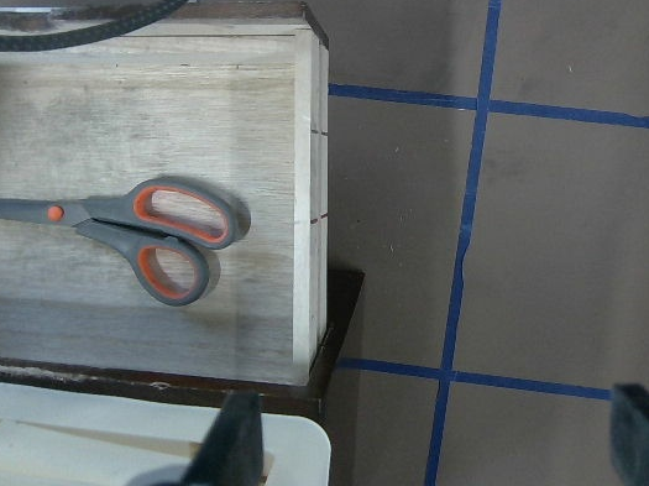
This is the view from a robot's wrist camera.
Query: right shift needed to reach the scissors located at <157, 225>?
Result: Nope
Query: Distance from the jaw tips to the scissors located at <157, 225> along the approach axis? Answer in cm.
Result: 20.9 cm
